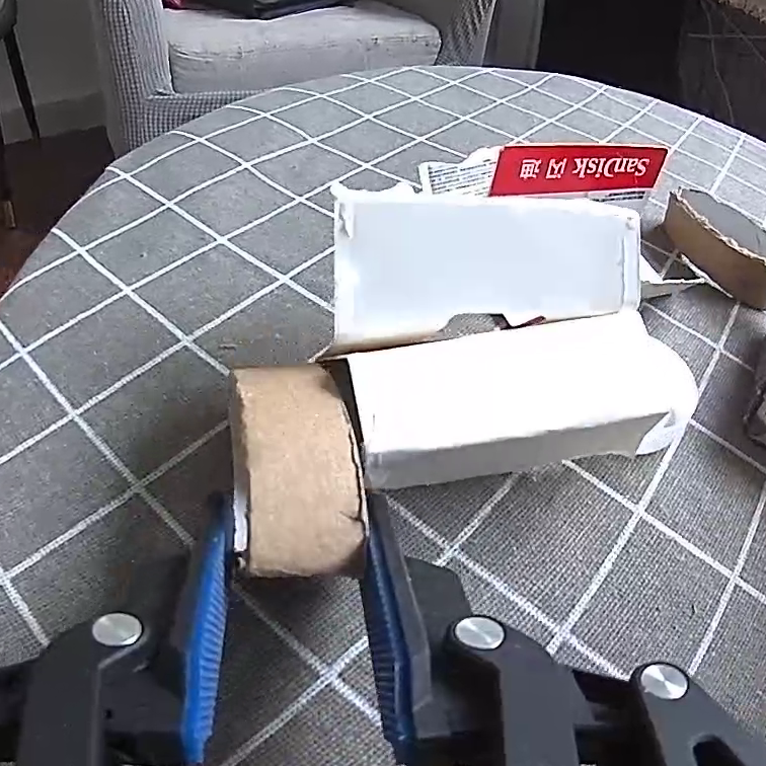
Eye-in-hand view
If this photo were printed mirror-reversed across a two-page spread, which page would the white carton seen at [513, 409] be on, left or right? -> left
If this photo were printed and then turned round through a half circle, which side would the white carton seen at [513, 409] be on, left or right? -> left
